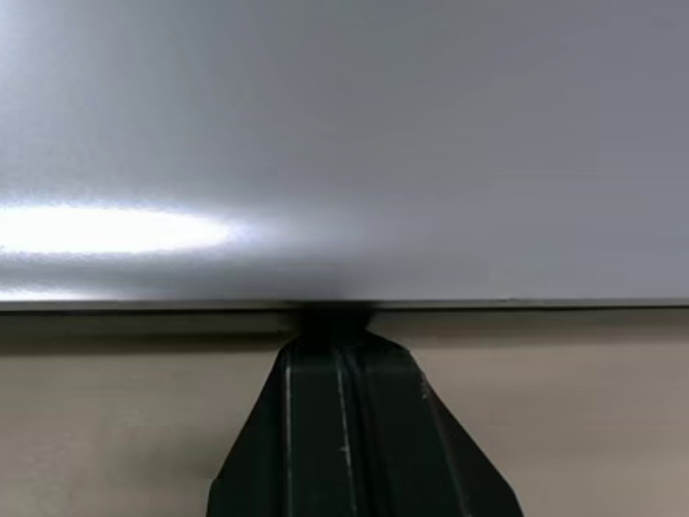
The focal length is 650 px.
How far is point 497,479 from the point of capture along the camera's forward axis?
67 mm

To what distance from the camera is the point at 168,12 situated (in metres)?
0.090

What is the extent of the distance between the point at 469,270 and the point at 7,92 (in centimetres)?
6.6

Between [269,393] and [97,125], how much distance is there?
0.139ft

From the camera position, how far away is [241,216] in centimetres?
8.6

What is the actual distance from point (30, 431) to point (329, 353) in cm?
4.8

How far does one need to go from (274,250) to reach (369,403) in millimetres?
25

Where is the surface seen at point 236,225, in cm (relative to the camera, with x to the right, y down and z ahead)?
(-1.4, -0.4, 8.5)

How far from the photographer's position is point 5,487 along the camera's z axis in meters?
0.089

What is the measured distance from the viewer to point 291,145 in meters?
0.089

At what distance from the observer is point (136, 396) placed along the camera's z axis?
3.72 inches

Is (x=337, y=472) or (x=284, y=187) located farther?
(x=284, y=187)

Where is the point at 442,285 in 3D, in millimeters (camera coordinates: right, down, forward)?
(13, 4, 89)

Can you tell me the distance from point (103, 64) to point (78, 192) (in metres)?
0.018

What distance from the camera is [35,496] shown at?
9.0 centimetres

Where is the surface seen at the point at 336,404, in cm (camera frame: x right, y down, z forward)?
(-0.1, 1.6, 7.1)

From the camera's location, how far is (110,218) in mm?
83

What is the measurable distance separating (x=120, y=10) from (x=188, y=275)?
0.125ft

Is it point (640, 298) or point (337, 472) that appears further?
point (640, 298)

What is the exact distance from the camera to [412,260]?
0.293ft
